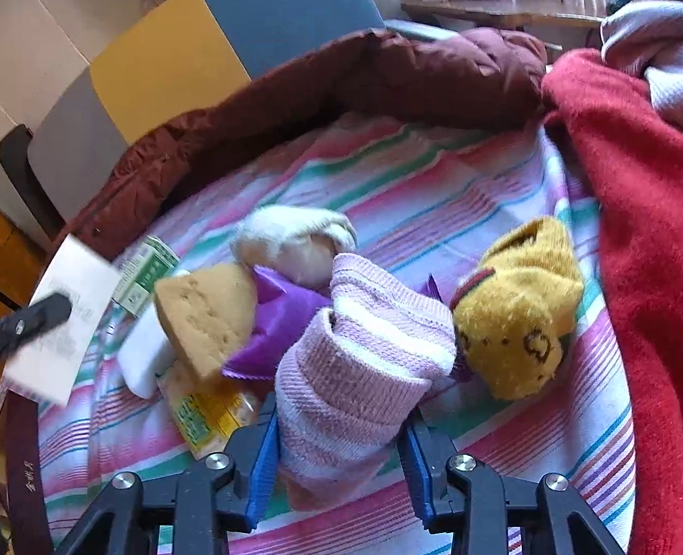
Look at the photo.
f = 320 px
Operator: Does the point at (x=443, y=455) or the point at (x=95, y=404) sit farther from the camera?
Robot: Farther: the point at (x=95, y=404)
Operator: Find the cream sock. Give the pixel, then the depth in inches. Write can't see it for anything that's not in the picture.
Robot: (x=293, y=242), 7.0 inches
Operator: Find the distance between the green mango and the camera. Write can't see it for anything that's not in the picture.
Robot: can't see it
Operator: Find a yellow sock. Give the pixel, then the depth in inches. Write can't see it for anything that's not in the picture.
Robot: (x=518, y=310), 4.0 inches
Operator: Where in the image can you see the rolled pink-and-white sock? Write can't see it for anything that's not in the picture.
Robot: (x=355, y=378)
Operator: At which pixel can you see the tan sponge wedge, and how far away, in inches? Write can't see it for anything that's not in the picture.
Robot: (x=207, y=316), 6.4 inches
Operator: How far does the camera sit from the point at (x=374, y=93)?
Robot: I'd estimate 10.6 inches.
